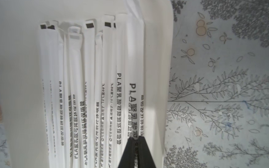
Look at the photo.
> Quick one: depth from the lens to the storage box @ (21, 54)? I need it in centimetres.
approx. 13cm
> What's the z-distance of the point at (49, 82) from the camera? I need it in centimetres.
approx. 14cm
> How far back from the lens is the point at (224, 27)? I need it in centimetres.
approx. 11cm
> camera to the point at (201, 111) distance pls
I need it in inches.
approx. 5in
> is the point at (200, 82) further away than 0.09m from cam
yep
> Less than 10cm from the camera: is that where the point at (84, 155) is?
nope
